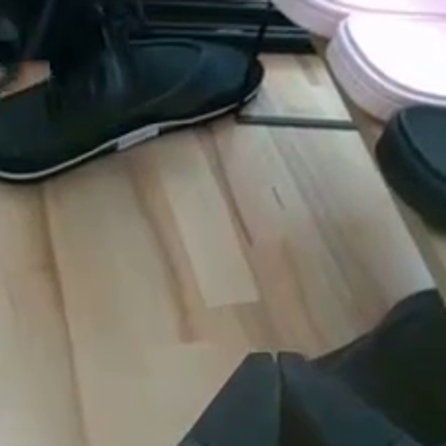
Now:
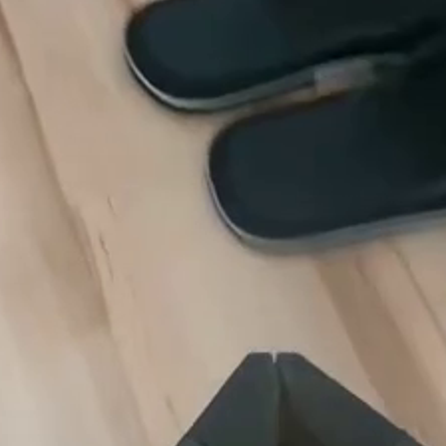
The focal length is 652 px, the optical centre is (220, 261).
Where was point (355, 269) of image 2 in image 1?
out of view
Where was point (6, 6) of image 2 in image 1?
[60, 256]
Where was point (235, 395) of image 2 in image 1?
on the gripper
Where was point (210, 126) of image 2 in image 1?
hidden
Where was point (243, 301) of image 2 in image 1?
out of view
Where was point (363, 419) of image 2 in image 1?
on the gripper
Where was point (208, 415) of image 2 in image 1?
on the gripper
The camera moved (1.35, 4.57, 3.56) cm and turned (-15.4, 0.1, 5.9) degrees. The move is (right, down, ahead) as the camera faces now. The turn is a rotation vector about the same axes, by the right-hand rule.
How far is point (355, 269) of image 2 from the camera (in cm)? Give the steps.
In image 1: out of view, so can't triangulate
Estimated depth ≈ 34.5 cm
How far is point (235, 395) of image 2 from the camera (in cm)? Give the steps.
In image 1: it moves with the camera, so can't triangulate
Estimated depth ≈ 8.8 cm
